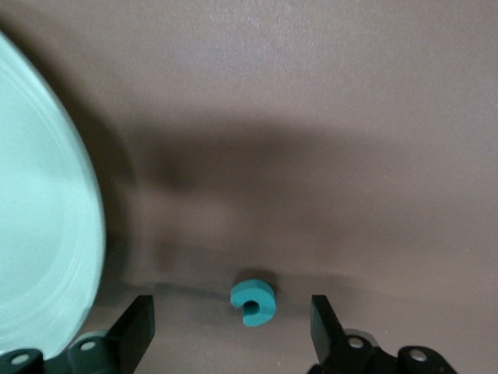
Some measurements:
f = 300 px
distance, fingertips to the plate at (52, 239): 96 mm
